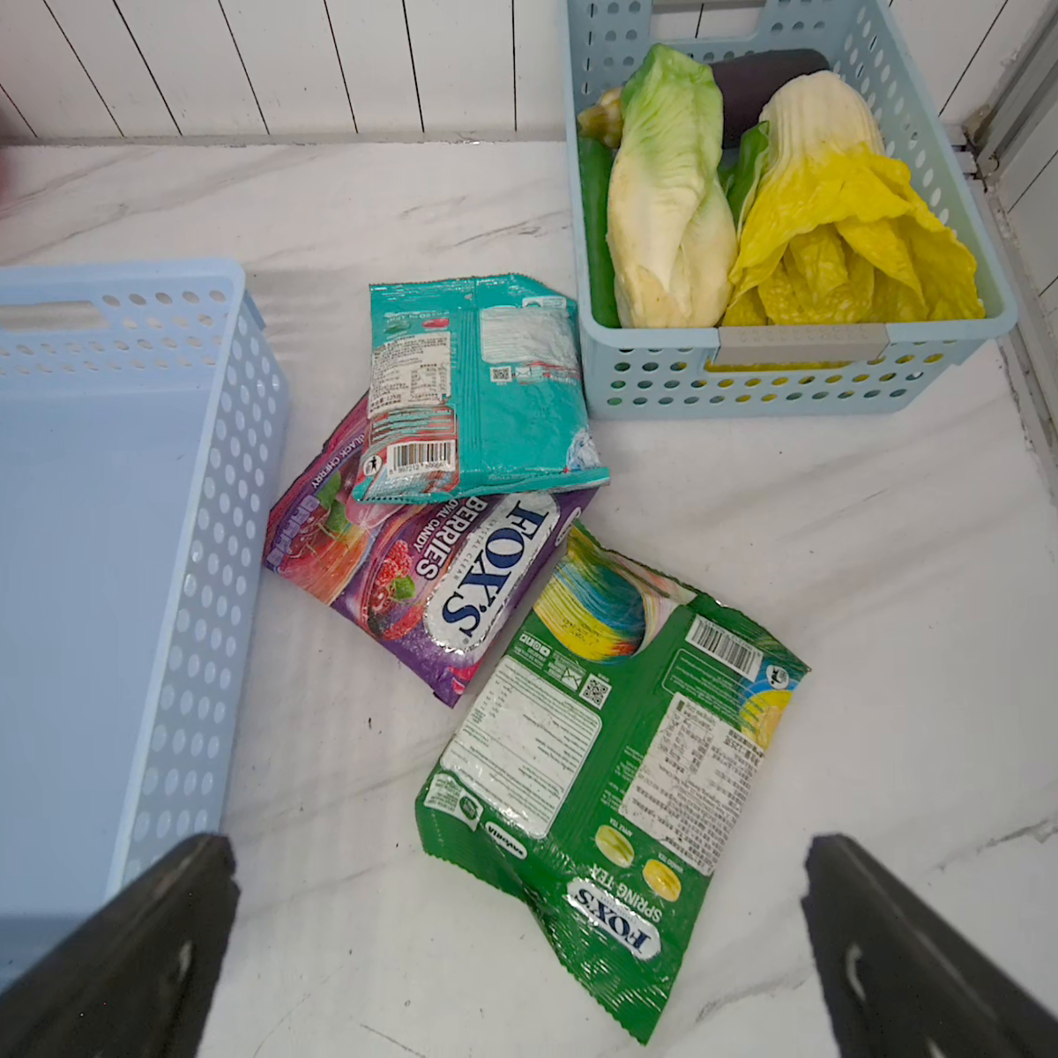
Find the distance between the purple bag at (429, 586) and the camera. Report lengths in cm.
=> Roughly 30.6 cm.
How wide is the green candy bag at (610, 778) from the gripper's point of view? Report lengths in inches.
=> Roughly 5.0 in.
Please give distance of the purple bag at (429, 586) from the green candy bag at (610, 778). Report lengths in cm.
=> Roughly 12.3 cm.
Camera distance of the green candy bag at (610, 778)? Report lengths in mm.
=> Roughly 272 mm.
